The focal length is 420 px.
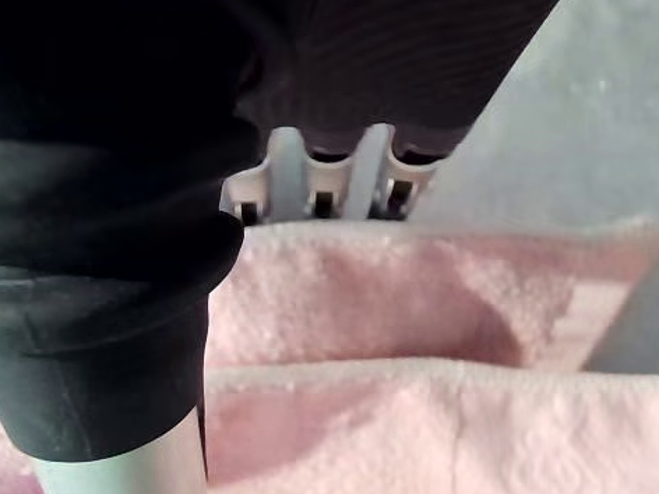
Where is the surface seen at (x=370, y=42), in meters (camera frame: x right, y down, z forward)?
(0.006, -0.029, 0.067)

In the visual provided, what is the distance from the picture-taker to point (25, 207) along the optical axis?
0.044 metres

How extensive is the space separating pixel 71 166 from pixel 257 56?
0.028 meters

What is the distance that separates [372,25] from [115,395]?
63 mm

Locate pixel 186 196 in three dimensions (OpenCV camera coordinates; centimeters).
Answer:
(-1.8, -0.6, 5.2)

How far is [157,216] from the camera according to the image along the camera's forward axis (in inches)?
1.96

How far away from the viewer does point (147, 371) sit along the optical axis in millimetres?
57

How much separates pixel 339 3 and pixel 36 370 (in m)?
0.063

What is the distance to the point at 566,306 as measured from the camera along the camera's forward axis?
200mm

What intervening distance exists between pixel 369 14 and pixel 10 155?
4.8 centimetres

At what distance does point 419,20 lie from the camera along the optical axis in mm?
65

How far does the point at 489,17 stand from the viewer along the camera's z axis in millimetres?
68

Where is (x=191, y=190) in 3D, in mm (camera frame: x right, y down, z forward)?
(-17, -7, 52)

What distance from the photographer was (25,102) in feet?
0.136

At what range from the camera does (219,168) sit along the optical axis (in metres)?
0.055

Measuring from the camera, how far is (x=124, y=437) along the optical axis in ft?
0.190
